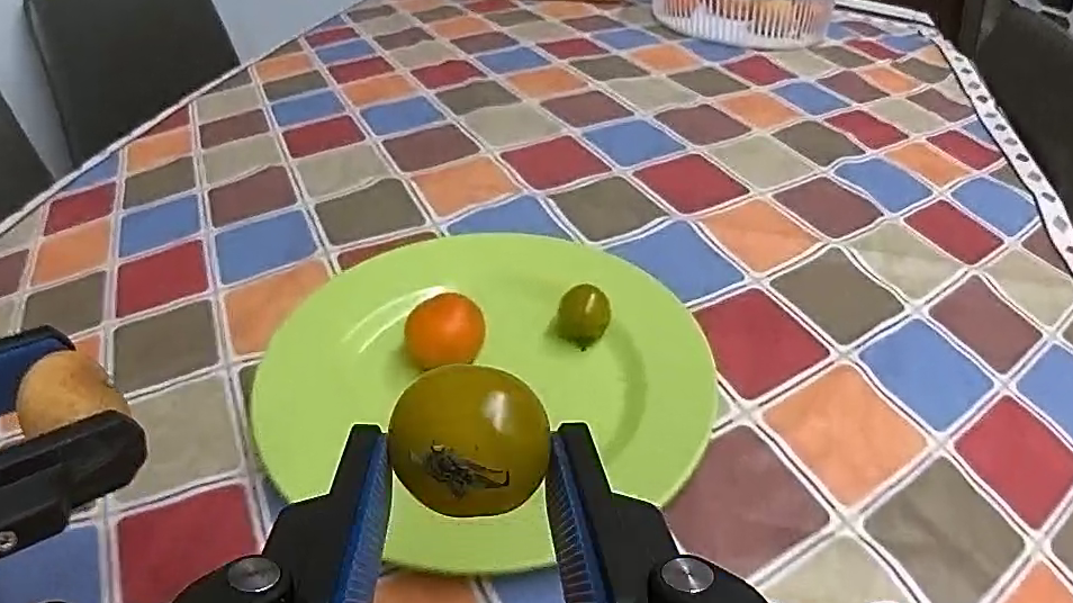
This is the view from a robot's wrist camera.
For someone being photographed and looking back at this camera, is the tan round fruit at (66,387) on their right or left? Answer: right
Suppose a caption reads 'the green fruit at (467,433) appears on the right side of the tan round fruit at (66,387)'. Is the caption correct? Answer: yes
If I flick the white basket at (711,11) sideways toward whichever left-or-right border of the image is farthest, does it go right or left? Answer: left
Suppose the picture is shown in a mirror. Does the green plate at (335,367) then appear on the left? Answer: no
